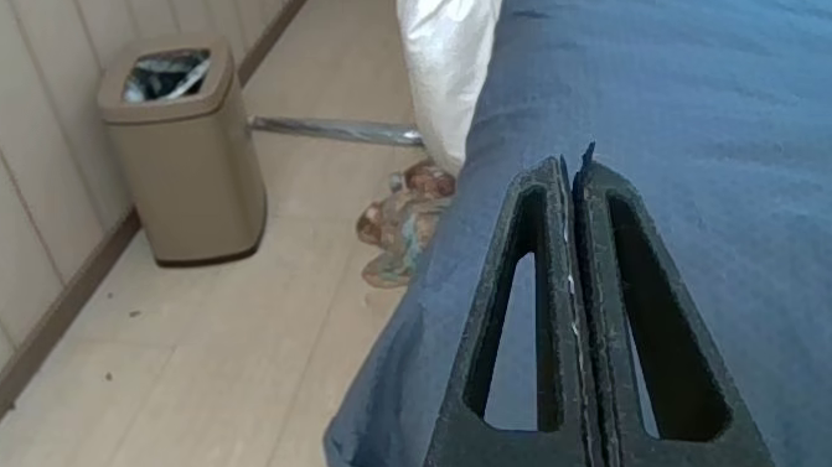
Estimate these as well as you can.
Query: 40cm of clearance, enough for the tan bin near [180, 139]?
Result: yes
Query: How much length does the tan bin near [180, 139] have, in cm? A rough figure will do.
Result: 34
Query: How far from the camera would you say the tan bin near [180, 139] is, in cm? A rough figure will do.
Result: 108
